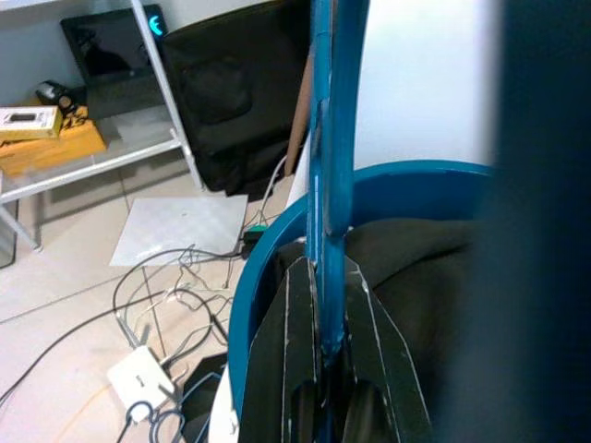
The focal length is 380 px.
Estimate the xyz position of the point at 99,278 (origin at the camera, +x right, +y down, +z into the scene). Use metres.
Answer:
(-0.542, 0.144, 1.014)

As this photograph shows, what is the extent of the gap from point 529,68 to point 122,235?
3.849ft

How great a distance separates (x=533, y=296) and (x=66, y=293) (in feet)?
3.720

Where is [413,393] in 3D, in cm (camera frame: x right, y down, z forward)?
(1.9, 2.9, 6.4)

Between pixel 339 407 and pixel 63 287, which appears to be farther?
pixel 63 287

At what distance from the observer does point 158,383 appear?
814mm

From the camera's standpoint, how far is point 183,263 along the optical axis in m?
1.026

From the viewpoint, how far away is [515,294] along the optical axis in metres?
0.102

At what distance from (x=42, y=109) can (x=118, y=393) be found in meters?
0.727

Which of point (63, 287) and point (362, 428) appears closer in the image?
point (362, 428)

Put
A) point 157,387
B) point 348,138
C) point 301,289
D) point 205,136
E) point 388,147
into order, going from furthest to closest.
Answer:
point 205,136, point 157,387, point 388,147, point 301,289, point 348,138

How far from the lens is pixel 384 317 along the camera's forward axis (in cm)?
7.5

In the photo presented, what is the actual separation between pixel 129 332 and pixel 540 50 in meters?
1.011

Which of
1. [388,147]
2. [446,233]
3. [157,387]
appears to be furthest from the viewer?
[157,387]

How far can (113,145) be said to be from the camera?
1048 millimetres

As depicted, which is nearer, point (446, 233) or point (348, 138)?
point (348, 138)

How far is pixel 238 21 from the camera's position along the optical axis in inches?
36.27

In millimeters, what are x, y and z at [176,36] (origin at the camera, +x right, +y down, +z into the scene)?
(-301, -464, 914)

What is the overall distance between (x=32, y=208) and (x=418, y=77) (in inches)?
50.01

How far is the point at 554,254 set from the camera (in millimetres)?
90

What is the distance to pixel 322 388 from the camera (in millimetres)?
71

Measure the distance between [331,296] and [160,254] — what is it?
105.3 centimetres

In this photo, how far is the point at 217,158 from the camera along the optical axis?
1075mm
